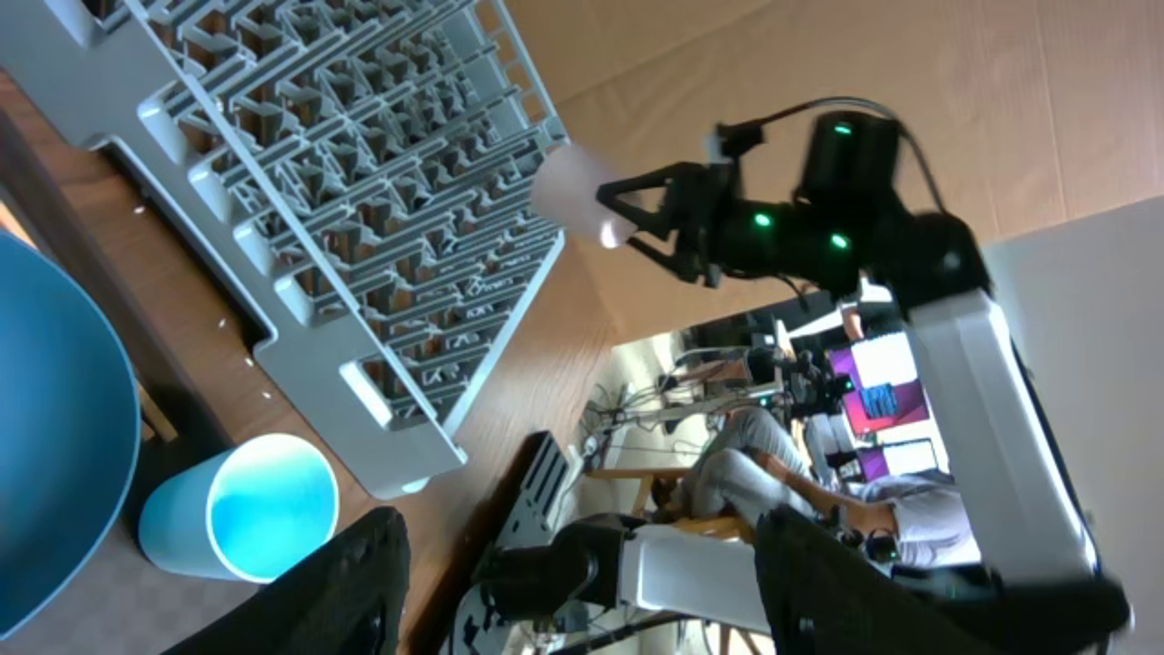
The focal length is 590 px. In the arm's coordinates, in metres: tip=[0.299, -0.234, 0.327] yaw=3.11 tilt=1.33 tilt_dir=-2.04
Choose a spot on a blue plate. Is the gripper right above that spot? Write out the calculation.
Blue plate: at (70, 424)
Spot straight below the gripper: left of the image
Offset right in the image ≈ 0.023 m
Offset up in the image ≈ 0.100 m
Image right, in the arm's axes = (cos(yaw), sin(yaw)) = (cos(3.11), sin(3.11)) = (-1.000, 0.032)
Image up, in the arm's axes = (-sin(yaw), cos(yaw)) = (-0.032, -1.000)
Move = offset right × image right + offset up × image up = 0.023 × (-1.000, 0.032) + 0.100 × (-0.032, -1.000) = (-0.026, -0.099) m
Goal = tip + move = (0.299, -0.234) + (-0.026, -0.099) = (0.273, -0.333) m
Length of the move = √((-0.026)² + (-0.099)²) = 0.102 m
Lined up (within 0.02 m)? 0.102 ≥ 0.02, so no
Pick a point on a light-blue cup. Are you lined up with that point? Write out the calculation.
Light-blue cup: at (240, 515)
Spot straight below the gripper: left of the image
Offset right in the image ≈ 0.123 m
Offset up in the image ≈ 0.083 m
Image right, in the arm's axes = (cos(yaw), sin(yaw)) = (cos(3.11), sin(3.11)) = (-1.000, 0.032)
Image up, in the arm's axes = (-sin(yaw), cos(yaw)) = (-0.032, -1.000)
Move = offset right × image right + offset up × image up = 0.123 × (-1.000, 0.032) + 0.083 × (-0.032, -1.000) = (-0.126, -0.079) m
Goal = tip + move = (0.299, -0.234) + (-0.126, -0.079) = (0.173, -0.313) m
Length of the move = √((-0.126)² + (-0.079)²) = 0.149 m
Lined up (within 0.02 m)? 0.149 ≥ 0.02, so no
